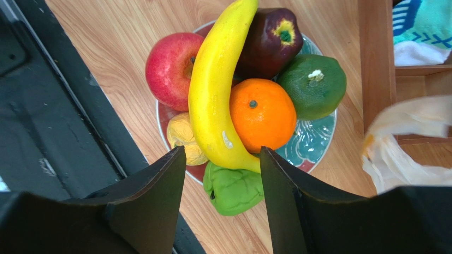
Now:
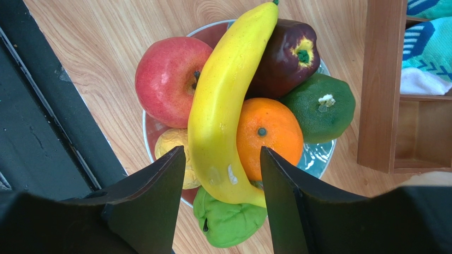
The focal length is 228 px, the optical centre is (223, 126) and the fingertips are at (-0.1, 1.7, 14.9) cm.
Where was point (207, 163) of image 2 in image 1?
[204, 131]
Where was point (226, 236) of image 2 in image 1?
[231, 201]
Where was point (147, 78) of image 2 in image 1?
[153, 67]
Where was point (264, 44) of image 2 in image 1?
[246, 27]
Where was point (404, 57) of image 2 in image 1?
[396, 32]
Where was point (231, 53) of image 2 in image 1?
[217, 36]
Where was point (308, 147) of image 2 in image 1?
[310, 126]
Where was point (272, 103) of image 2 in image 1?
[263, 80]
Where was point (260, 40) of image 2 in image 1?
[242, 23]
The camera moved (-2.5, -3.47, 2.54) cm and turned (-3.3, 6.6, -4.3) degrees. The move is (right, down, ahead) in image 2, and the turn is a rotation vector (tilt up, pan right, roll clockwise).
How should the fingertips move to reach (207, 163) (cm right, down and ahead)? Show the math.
Same point in image 1: (204, 131)
Lens distortion: small
With the camera's turn undone = (204, 131) rotated by (3.3, -6.6, 4.3) degrees = (177, 115)
Disparity in y = 115 - 163 = -48 px
Pixels from centre = 115 - 126 = -11 px
Depth = (focal length * move down - pixels from centre * move ahead) / disparity = (228 * (-3.47) - (-11) * 2.54) / (-48) = (-791.16 - (-27.94)) / (-48) = -763.22 / (-48) = 15.9 cm
Right of the camera = (x - centre x) * depth / focal length = (207 - 223) * 15.9 / 228 = -1.1 cm
Down from the camera = (y - centre y) * depth / focal length = (163 - 126) * 15.9 / 228 = 2.6 cm
Offset = (right, down, depth) - fingertips = (-1.1, 2.6, 15.9) - (-0.1, 1.7, 14.9) = (-1.0, 0.9, 1.0) cm
Would closing now pinch that exact spot? maybe
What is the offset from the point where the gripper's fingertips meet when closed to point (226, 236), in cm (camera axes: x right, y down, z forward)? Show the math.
Same point in image 1: (231, 201)
Lens distortion: small
With the camera's turn undone = (231, 201) rotated by (3.3, -6.6, 4.3) degrees = (200, 186)
Disparity in y = 186 - 236 = -50 px
Pixels from centre = 186 - 126 = 60 px
Depth = (focal length * move down - pixels from centre * move ahead) / disparity = (228 * (-3.47) - 60 * 2.54) / (-50) = (-791.16 - 152.4) / (-50) = -943.56 / (-50) = 18.9 cm
Right of the camera = (x - centre x) * depth / focal length = (226 - 223) * 18.9 / 228 = 0.2 cm
Down from the camera = (y - centre y) * depth / focal length = (236 - 126) * 18.9 / 228 = 9.1 cm
Offset = (right, down, depth) - fingertips = (0.2, 9.1, 18.9) - (-0.1, 1.7, 14.9) = (0.3, 7.4, 4.0) cm
Would closing now pinch that exact spot? no
